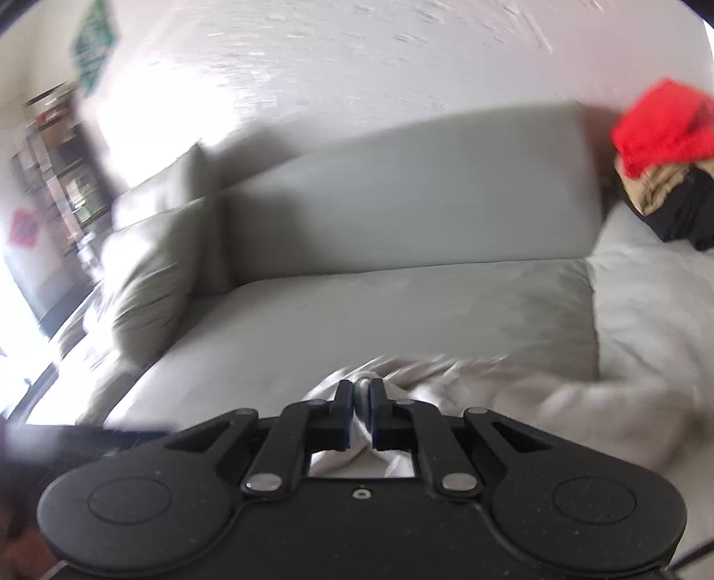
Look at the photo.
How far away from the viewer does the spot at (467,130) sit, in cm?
48.8 cm
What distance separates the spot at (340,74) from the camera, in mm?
597 mm
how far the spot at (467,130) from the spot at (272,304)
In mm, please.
497 mm
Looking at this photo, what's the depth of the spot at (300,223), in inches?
28.5 in
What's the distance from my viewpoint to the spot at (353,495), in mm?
54 mm
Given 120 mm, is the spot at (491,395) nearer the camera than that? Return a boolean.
False
